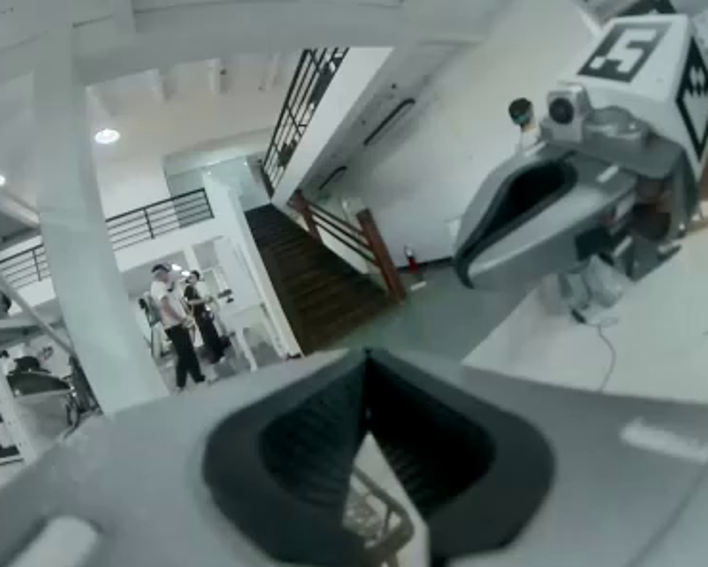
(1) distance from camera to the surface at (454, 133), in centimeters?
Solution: About 340.8 cm.
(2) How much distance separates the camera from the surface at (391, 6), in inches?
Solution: About 67.3 in.
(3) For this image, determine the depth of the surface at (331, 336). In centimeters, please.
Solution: About 362.5 cm.
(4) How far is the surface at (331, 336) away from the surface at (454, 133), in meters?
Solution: About 3.128 m.
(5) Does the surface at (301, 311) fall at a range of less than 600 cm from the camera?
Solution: Yes.
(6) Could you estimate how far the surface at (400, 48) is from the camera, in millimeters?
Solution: About 2049 mm.
